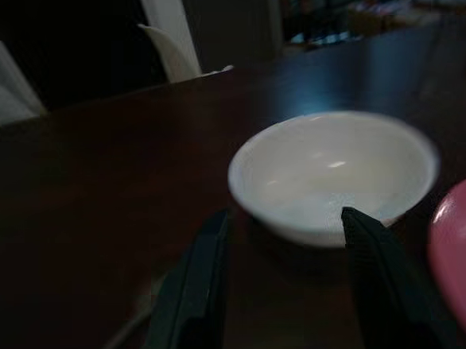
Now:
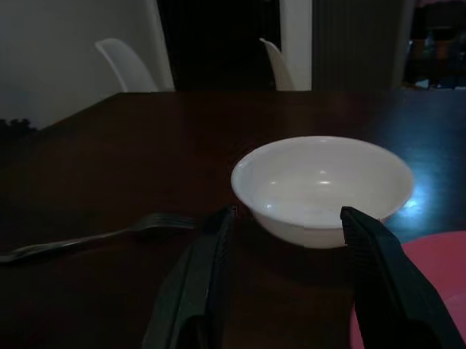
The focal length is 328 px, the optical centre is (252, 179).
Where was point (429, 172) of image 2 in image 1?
hidden
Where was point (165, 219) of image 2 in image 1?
[170, 271]
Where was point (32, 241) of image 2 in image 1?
out of view
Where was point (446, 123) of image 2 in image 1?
[375, 78]
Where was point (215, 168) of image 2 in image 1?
[184, 189]
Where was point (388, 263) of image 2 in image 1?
on the gripper
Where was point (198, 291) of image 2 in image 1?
on the gripper
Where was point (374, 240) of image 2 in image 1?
on the gripper
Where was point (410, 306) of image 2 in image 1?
on the gripper
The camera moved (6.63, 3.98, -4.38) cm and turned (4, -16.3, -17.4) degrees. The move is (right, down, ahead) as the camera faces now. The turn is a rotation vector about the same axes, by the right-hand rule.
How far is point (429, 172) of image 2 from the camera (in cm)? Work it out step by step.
Match in image 1: hidden, so can't triangulate
Depth by eye: about 33.9 cm
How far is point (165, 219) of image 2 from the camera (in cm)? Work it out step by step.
Match in image 1: (170, 271)
Lens distortion: small
With the camera's turn undone = (170, 271) rotated by (-4, 16.3, 17.4) degrees = (236, 277)
Parallax in x = 236 - 165 = 71 px
Pixels from centre = 236 - 252 = -16 px
Depth = (focal length * move right - pixels from centre * move ahead) / parallax = (328 * 6.63 - (-16) * (-4.38)) / 71 = (2174.64 - 70.08) / 71 = 2104.56 / 71 = 29.6 cm
